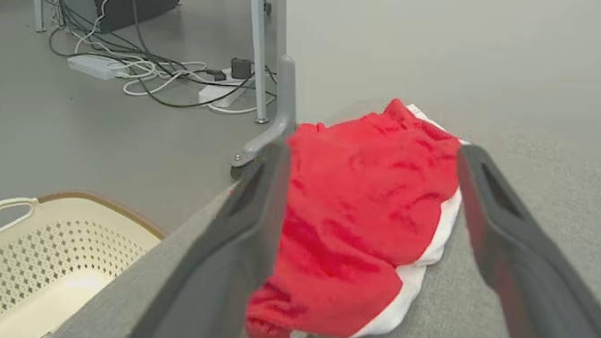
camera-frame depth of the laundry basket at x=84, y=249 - 77.7 cm.
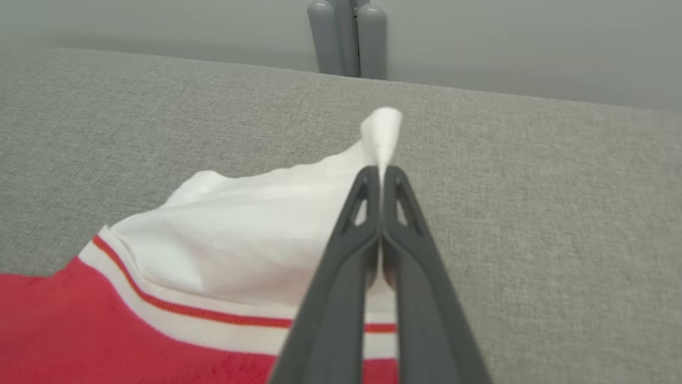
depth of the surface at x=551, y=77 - 47.6 cm.
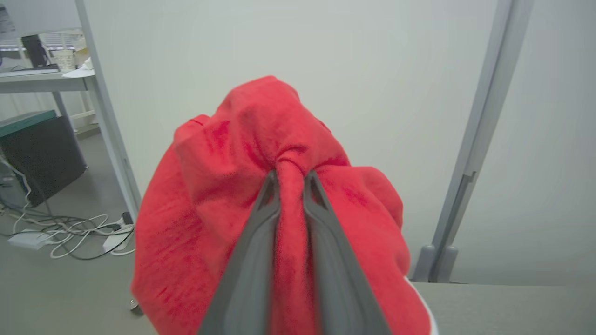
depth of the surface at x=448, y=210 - 65.2 cm.
